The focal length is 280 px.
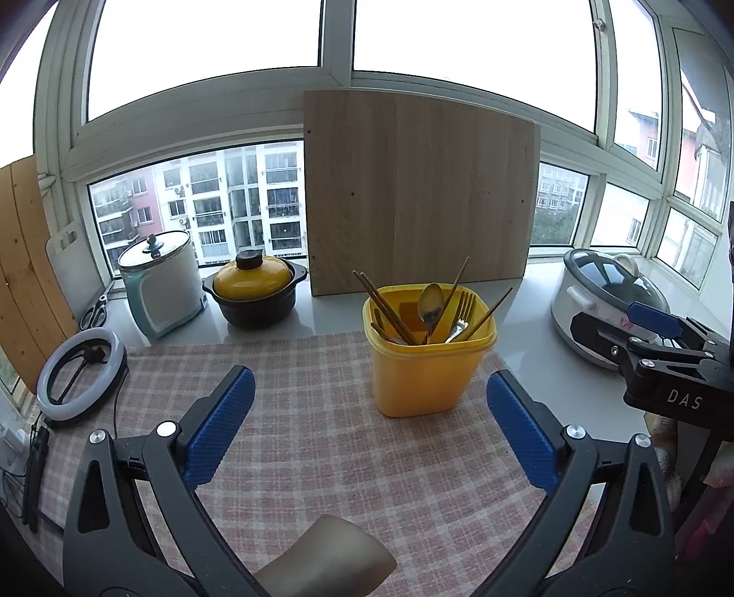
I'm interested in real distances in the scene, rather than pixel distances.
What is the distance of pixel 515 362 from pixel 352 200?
0.419 metres

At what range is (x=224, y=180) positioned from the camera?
547 mm

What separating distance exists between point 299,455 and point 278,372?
0.143m

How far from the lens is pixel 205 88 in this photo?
1.232ft

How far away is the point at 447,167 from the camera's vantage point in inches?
20.69

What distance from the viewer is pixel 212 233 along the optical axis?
0.602m

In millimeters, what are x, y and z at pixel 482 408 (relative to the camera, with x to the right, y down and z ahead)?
(161, 168, 351)

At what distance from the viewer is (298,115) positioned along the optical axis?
44.8cm

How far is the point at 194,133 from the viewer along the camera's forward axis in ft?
1.356

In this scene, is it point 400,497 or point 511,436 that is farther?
point 400,497

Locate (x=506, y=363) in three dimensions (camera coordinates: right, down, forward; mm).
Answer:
(233, 125, 426)

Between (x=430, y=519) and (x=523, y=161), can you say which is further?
(x=523, y=161)

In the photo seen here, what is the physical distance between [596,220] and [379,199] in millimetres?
849

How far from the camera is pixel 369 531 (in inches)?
8.39

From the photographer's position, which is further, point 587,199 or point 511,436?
point 587,199

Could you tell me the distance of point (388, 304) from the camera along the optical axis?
1.184ft

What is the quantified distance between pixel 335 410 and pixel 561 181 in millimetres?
934

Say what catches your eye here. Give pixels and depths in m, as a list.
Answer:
- checked cloth (321, 413): 0.345 m
- fork (463, 309): 0.355 m
- spoon (430, 306): 0.342 m
- yellow plastic holder (427, 368): 0.278 m
- wooden board (418, 198): 0.542 m
